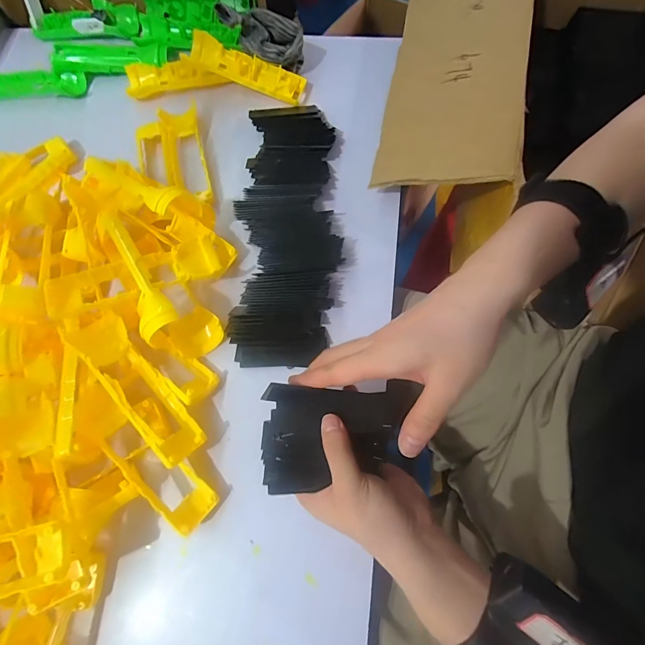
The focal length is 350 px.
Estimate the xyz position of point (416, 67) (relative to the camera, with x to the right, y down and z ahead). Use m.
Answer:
(0.111, -0.300, 0.416)

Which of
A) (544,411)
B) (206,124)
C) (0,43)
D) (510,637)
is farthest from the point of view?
(0,43)

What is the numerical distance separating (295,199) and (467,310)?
9.92 inches

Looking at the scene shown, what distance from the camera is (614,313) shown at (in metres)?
0.382

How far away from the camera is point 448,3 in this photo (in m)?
0.429

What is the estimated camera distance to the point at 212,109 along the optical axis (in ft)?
1.580

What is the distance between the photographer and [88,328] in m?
0.351

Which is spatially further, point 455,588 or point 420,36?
point 420,36

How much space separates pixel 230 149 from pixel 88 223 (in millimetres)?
197

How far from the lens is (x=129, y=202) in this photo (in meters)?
0.382

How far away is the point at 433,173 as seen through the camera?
0.374 meters

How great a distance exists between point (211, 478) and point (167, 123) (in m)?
0.446

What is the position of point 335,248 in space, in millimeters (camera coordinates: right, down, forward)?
(14, -81, 387)

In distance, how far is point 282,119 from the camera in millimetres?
462

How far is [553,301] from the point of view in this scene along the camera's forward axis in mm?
271

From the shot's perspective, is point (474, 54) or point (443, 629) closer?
point (443, 629)

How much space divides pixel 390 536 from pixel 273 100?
20.67 inches

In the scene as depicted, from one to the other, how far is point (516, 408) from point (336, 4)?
1897mm

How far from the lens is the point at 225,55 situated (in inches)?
18.67

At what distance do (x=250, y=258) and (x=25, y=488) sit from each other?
301 millimetres

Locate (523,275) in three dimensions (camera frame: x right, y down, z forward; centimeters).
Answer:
(13.1, -3.1, 22.9)

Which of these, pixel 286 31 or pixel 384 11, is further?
pixel 384 11

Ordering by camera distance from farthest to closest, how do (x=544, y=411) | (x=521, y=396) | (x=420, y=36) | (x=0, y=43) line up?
(x=0, y=43) > (x=420, y=36) > (x=521, y=396) > (x=544, y=411)
